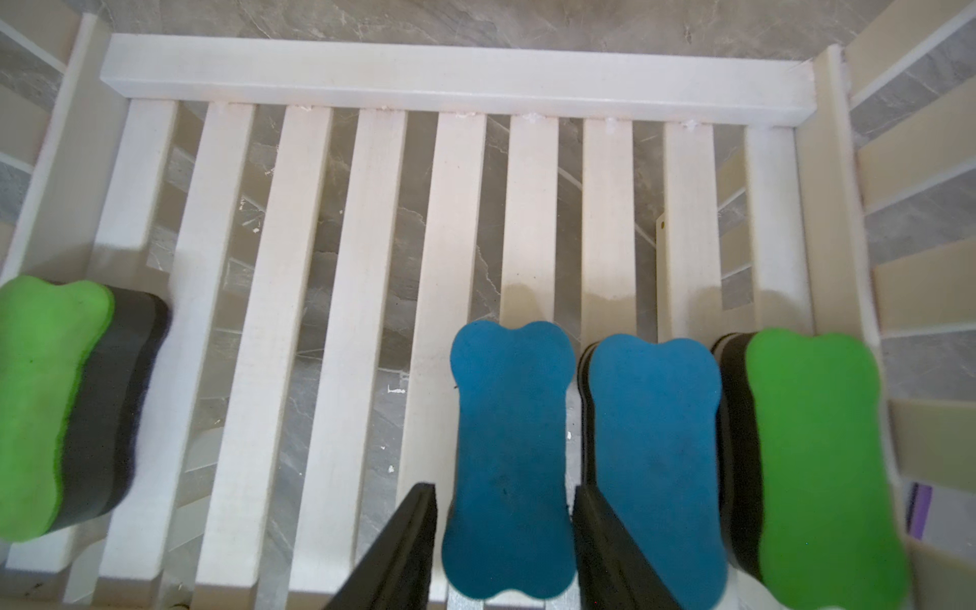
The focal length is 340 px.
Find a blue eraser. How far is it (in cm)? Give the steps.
Position in the image: (509, 423)
Endpoints: (456, 460), (565, 460)
Apparent size = 565 - 456 = 109 px
Actual size ≈ 3.0 cm
Depth = focal length × actual size / apparent size = 340 × 3.0 / 109 = 9.4 cm
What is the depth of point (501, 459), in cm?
9.5
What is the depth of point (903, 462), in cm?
10.0
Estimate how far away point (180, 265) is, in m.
0.129
